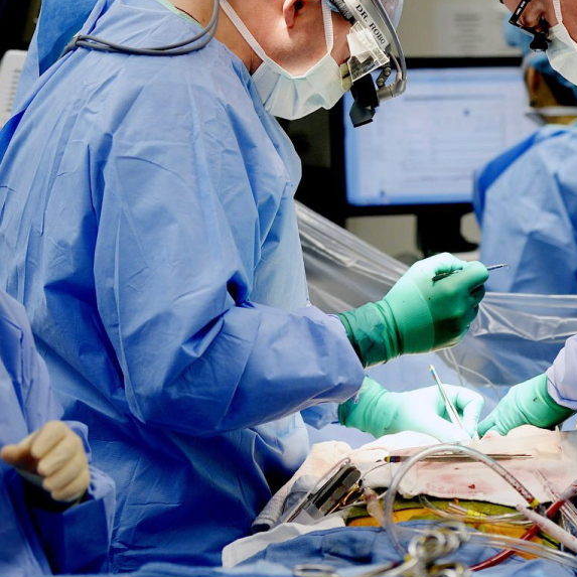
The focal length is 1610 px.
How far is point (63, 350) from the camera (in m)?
1.601
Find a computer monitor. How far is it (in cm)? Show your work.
Location: (431, 136)
Edge pixels: (342, 196), (522, 78)
Apparent size = sqrt((522 - 342)**2 + (196 - 78)**2) = 215 px
True size ~ 42.4 cm
Depth = focal length * true size / apparent size = 1610 * 42.4 / 215 = 317.5 cm
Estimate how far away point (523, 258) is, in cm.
280.5
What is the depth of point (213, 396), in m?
1.542
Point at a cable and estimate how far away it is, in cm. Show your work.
Location: (159, 49)
Edge pixels: (62, 55), (215, 25)
Apparent size = sqrt((215 - 62)**2 + (55 - 25)**2) = 156 px
True size ~ 16.6 cm
Depth = focal length * true size / apparent size = 1610 * 16.6 / 156 = 171.3 cm
